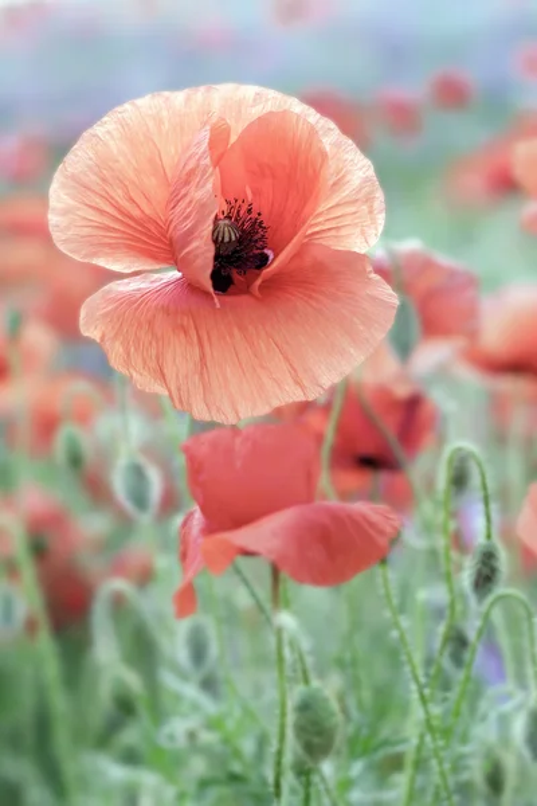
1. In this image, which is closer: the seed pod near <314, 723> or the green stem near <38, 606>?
the seed pod
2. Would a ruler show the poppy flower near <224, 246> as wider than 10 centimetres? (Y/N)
N
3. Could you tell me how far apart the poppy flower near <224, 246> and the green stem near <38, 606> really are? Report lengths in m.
roughly 0.202 metres
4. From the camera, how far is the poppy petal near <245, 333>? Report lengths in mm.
roughly 401 millimetres
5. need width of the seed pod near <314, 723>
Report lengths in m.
roughly 0.010 metres
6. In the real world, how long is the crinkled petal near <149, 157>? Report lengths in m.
roughly 0.071 metres
